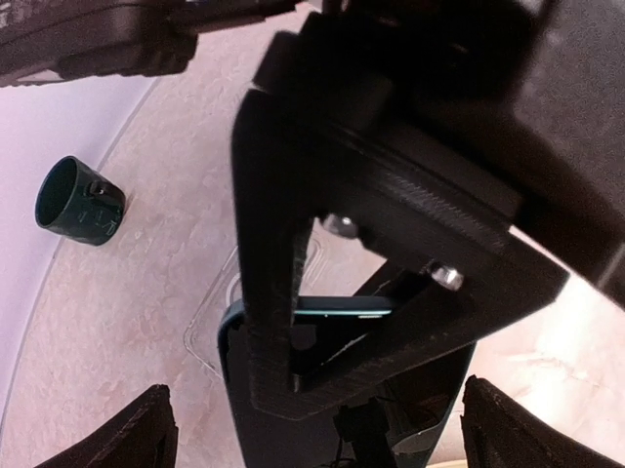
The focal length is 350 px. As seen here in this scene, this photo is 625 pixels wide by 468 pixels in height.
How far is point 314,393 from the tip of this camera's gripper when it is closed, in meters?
0.020

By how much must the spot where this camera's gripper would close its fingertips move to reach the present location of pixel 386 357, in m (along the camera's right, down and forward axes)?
(0.014, -0.024, -0.024)

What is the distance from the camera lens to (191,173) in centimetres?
36.4

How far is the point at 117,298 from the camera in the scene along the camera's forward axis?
341mm

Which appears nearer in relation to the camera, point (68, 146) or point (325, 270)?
point (325, 270)

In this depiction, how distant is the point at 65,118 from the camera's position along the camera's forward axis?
0.375 meters

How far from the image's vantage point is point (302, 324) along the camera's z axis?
77 mm

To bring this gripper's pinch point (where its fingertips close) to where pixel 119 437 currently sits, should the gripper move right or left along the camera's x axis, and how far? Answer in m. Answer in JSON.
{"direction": "left", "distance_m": 0.047}

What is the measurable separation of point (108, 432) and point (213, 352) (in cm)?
23.7

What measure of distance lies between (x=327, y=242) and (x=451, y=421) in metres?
0.178

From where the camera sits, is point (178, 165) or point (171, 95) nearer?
point (178, 165)

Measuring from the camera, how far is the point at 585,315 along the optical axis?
0.210m

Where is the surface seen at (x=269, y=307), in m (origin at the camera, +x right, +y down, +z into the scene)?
(-0.008, 0.014, 0.064)

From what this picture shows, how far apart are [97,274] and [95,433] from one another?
367mm

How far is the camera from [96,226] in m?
0.343

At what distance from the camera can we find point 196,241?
332 mm

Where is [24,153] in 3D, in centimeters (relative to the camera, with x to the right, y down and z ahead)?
(-38.4, -10.8, 33.8)

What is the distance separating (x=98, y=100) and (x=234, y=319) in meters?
0.488

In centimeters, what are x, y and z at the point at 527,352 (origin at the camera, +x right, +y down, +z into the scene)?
(16.3, 9.0, 21.8)

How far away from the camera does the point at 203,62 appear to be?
43.1 centimetres

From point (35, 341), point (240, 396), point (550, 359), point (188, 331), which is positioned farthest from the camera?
point (35, 341)

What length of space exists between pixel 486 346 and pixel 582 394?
0.096 m

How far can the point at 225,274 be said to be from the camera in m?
0.311

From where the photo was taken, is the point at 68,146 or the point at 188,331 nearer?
the point at 188,331

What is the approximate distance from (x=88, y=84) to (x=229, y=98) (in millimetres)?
223

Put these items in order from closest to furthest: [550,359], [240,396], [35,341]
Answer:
[240,396]
[550,359]
[35,341]

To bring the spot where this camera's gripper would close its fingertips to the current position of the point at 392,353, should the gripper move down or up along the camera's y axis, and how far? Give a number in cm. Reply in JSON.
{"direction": "up", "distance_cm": 2.5}
